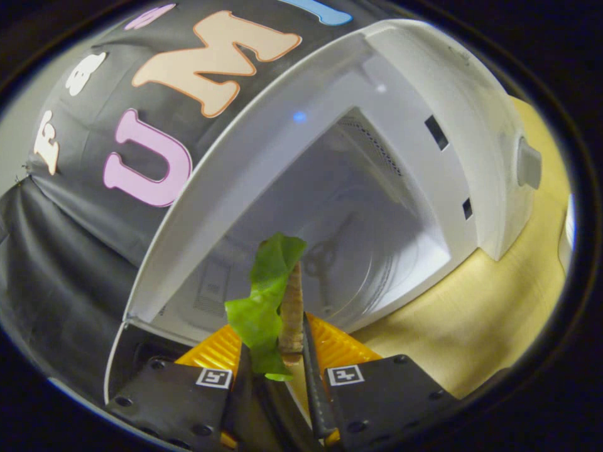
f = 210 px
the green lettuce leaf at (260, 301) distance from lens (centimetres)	10.5
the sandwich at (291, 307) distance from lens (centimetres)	12.1
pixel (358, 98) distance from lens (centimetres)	7.0
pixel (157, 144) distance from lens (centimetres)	38.9
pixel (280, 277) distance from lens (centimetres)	12.0
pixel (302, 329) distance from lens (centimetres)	10.9
